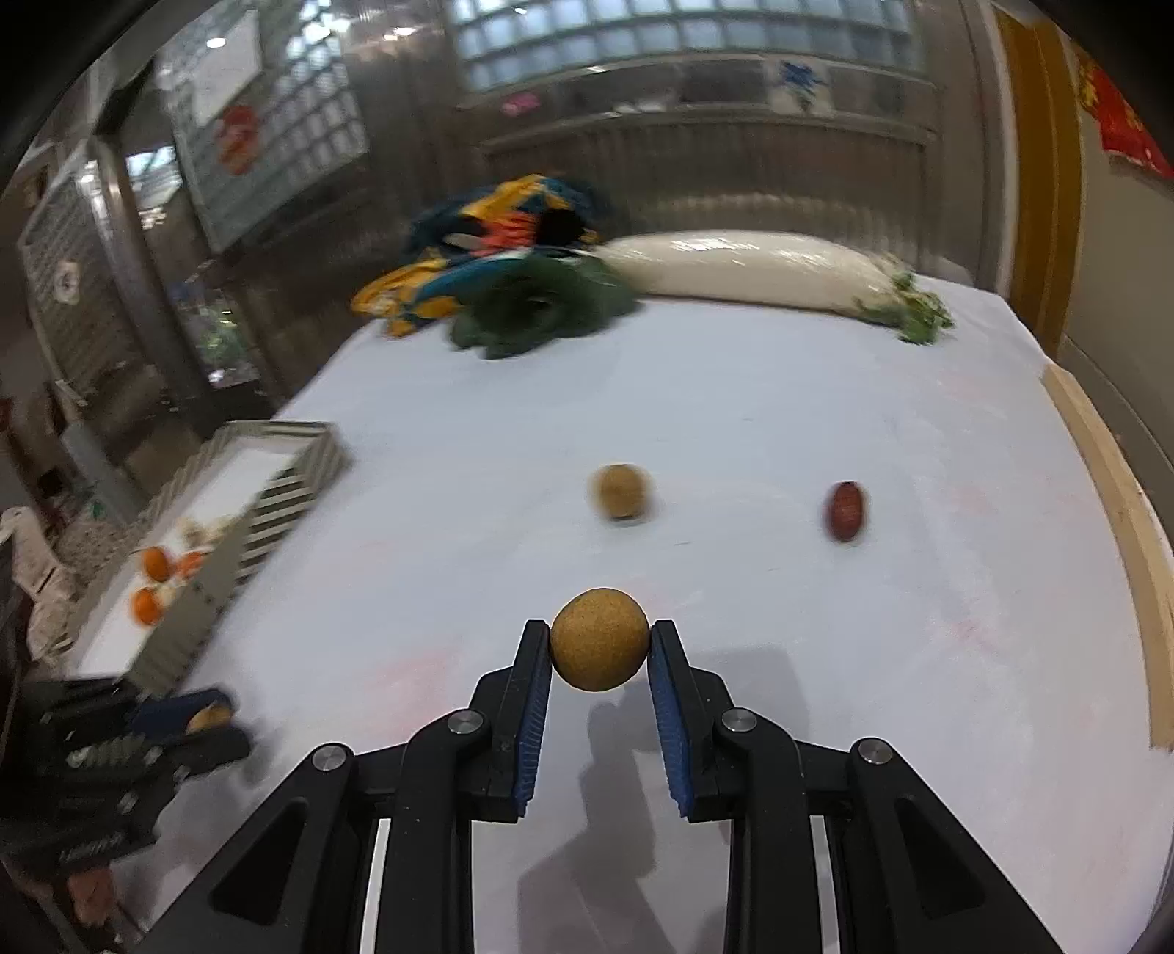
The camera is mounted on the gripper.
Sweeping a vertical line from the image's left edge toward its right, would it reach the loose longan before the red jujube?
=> yes
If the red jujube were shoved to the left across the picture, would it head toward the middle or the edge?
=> the middle
